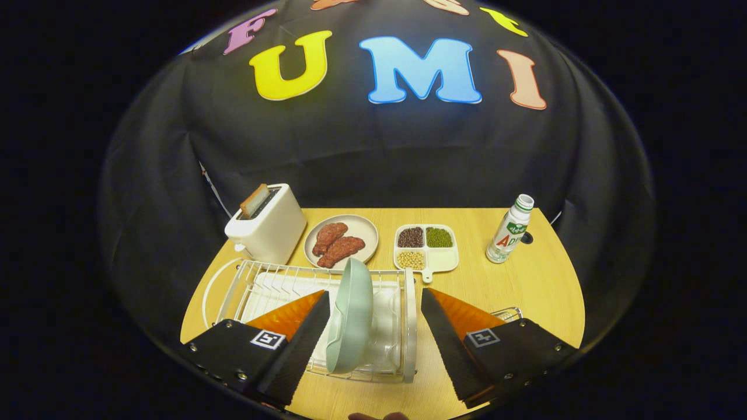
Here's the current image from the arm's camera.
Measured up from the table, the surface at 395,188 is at 36 millimetres.
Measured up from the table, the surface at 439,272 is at 0 millimetres.
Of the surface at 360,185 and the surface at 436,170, the surface at 436,170 is higher.
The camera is 379 millimetres above the table.
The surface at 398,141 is 226 millimetres above the table.
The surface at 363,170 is 119 millimetres above the table.
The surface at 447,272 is 0 millimetres above the table.
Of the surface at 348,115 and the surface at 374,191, the surface at 374,191 is lower.
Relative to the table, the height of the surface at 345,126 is 296 millimetres.
